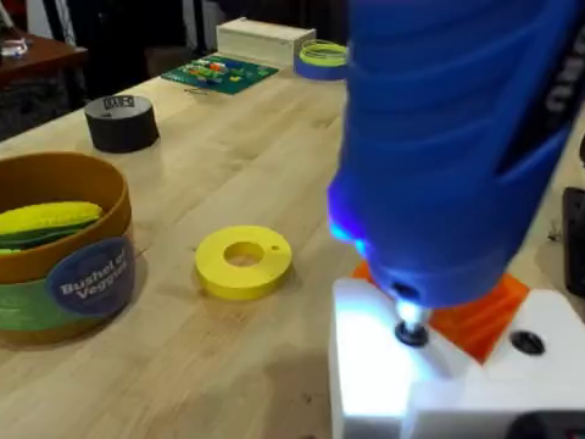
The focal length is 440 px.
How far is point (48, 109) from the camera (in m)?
2.86
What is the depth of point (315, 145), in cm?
63.2
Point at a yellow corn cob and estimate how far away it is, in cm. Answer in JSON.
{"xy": [34, 220], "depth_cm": 34.4}
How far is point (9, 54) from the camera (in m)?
1.22
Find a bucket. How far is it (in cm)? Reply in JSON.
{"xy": [31, 256], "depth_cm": 27.8}
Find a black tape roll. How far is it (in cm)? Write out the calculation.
Pixel: (123, 121)
Opposite edges: (89, 130), (155, 116)
Size in the image = sqrt((155 - 89)^2 + (130 - 116)^2) = 67 px
Real size: about 8.5 cm
Distance = focal length * real size / size in the image = 440 * 8.5 / 67 = 55.8 cm
